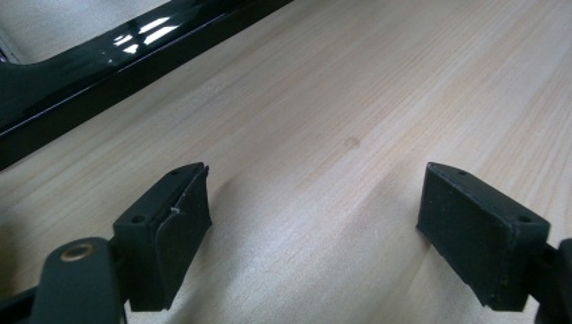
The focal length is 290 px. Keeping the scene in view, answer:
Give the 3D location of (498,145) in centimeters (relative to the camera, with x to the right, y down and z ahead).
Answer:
(8.8, -0.7, 12.0)

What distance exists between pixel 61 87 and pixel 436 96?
15.9 centimetres

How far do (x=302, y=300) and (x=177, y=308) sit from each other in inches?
1.55

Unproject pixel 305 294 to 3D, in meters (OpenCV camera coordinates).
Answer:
(0.006, 0.042, 0.093)

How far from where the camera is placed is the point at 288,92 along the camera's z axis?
133 millimetres

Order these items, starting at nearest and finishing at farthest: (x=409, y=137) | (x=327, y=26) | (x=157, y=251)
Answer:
(x=157, y=251) < (x=409, y=137) < (x=327, y=26)

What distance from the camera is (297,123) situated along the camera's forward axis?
0.125 m

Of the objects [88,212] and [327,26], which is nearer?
[88,212]

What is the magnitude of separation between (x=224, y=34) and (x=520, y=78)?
0.145m

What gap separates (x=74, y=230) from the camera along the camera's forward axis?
0.102m

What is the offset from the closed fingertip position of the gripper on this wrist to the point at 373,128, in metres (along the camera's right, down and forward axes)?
(0.027, -0.022, 0.011)

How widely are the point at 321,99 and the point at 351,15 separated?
63 mm

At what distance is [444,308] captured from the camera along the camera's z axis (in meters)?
0.091

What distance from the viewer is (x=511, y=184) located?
111 millimetres

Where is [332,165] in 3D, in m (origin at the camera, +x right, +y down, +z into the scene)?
(0.018, 0.001, 0.116)

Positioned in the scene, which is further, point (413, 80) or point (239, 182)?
point (413, 80)

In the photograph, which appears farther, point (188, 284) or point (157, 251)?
point (188, 284)

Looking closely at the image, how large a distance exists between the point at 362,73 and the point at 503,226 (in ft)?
0.327

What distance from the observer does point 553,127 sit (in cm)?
12.5

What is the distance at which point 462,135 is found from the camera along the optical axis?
0.122 m

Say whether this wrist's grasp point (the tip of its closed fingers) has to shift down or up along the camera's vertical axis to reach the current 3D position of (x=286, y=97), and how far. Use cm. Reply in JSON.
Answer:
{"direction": "up", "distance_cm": 3.6}

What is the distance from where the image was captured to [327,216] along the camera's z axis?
0.106 meters

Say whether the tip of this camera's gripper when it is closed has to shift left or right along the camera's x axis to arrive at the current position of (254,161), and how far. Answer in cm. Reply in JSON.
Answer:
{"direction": "left", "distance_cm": 2.2}

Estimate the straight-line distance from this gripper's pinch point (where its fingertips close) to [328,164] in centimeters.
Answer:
1.0

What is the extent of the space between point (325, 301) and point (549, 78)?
0.148 metres

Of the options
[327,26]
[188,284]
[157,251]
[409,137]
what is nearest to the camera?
[157,251]

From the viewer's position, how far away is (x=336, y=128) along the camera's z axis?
4.88 inches
